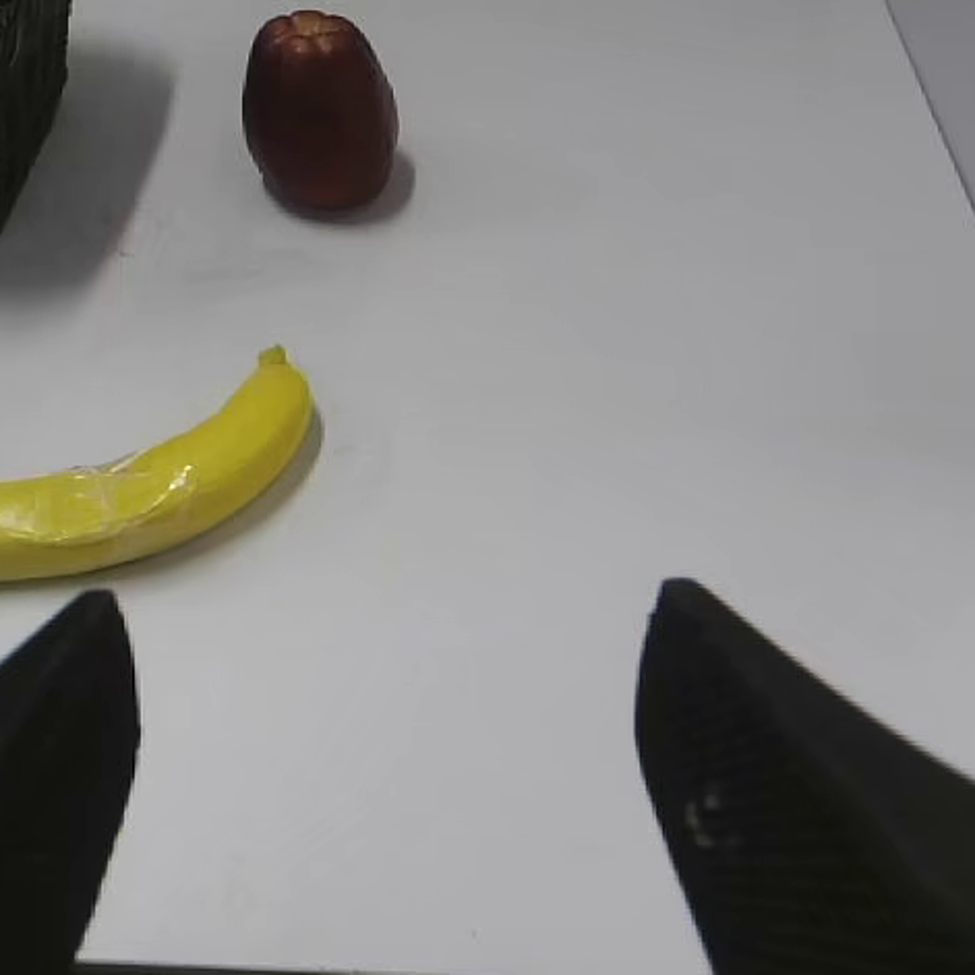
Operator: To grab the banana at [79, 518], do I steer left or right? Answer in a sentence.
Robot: To bring the tool in line with the banana at [79, 518], nudge it left.
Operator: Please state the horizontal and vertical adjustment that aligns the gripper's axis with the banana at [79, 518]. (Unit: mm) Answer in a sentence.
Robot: The in-plane displacement from the gripper axis to the banana at [79, 518] amounts to 103 mm left and 88 mm down.
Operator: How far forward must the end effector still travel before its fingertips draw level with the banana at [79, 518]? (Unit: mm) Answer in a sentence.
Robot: Ignoring sideways offset, the banana at [79, 518] is ahead of the fingertips along the gripper's axis by 210 mm.
